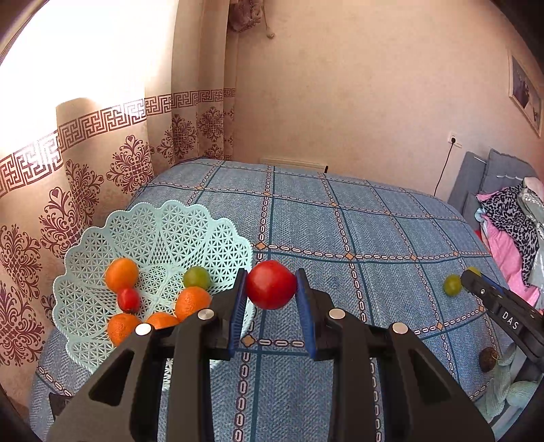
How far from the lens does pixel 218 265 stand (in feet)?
0.737

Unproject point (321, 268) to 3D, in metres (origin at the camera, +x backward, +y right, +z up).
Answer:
(-0.264, 0.068, -0.058)

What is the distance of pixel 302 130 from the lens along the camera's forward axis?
1.118m

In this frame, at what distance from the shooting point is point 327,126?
108.9 cm

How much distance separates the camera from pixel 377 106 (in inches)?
38.36

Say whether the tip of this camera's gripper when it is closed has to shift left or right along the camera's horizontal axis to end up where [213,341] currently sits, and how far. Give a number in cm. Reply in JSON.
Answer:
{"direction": "left", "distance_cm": 2.1}

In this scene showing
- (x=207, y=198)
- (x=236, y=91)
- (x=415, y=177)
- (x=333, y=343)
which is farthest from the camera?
(x=415, y=177)

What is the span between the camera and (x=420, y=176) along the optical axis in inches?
46.71

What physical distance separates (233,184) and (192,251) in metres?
0.192

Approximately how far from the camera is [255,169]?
19.21 inches

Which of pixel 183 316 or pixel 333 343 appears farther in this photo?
pixel 183 316

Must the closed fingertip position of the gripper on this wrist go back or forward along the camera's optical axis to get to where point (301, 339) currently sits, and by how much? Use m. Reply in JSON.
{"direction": "forward", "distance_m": 0.052}

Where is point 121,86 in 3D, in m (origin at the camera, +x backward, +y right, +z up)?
(-0.261, -0.285, 0.263)

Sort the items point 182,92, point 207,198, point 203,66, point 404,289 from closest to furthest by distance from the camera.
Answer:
point 404,289, point 207,198, point 182,92, point 203,66

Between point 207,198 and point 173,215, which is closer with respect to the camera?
point 173,215

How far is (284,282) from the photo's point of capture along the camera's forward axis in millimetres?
109

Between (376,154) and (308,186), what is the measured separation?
3.250 ft

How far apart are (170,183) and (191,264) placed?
8.48 inches

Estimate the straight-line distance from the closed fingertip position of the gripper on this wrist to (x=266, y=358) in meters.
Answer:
0.096

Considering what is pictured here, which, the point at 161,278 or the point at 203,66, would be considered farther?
the point at 203,66

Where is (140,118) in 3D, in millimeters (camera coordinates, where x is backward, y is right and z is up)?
(-324, -260, 211)

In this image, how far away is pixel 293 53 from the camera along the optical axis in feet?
2.781

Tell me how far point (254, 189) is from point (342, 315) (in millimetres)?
335

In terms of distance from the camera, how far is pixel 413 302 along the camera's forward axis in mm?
223

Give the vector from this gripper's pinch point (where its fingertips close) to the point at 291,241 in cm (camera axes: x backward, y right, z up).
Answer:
(-16.1, 3.1, 1.0)

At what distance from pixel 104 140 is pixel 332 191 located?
1.607 ft

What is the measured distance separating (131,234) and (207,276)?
12.0cm
